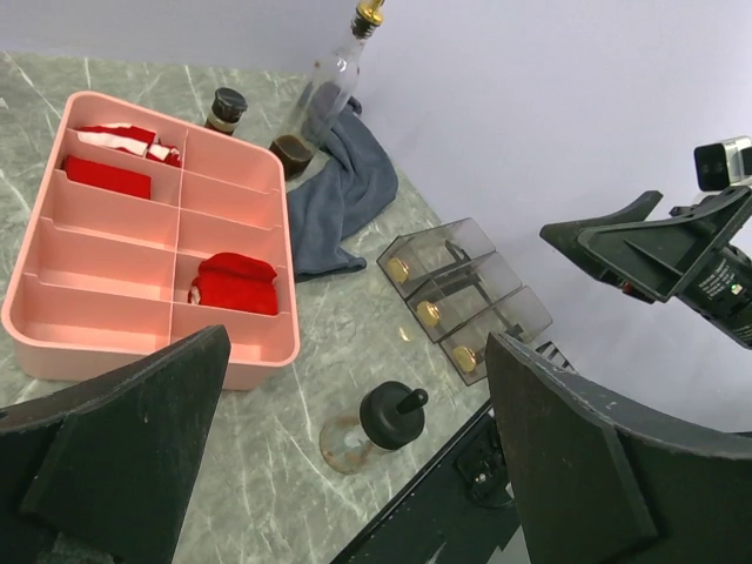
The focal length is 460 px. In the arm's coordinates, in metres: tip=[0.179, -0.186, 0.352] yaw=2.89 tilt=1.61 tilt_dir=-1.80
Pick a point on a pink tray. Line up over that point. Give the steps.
Pink tray: at (108, 261)
Where the gripper would land: (141, 547)
Gap right in the picture ≈ -0.116 m
Gap up in the picture ≈ 0.226 m
Picture right, in the arm's axes = (cos(yaw), sin(yaw)) = (cos(2.89), sin(2.89)) = (-0.969, 0.249)
Picture up, in the arm's axes = (-sin(yaw), cos(yaw)) = (-0.249, -0.969)
Move = gap right × picture right + gap up × picture up = -0.116 × (-0.969, 0.249) + 0.226 × (-0.249, -0.969) = (0.056, -0.248) m
New position = tip + move = (0.179, -0.186) + (0.056, -0.248) = (0.235, -0.434) m
Distance to move = √(0.056² + (-0.248)²) = 0.254 m
Lined up before moving (within 0.02 m)? 0.254 ≥ 0.02, so no
